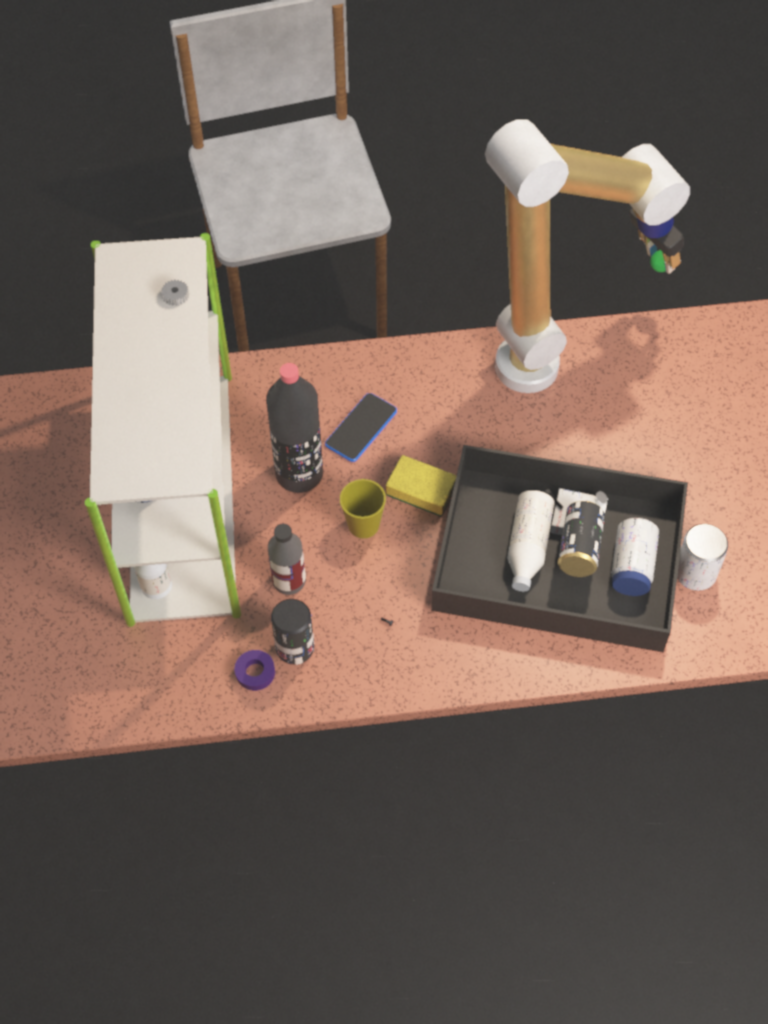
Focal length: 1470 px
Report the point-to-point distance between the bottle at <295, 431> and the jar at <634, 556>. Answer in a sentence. The distance is about 0.61 metres.
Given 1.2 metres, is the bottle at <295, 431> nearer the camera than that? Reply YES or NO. NO.
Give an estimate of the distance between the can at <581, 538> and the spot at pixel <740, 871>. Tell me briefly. Close to 1.17 metres.
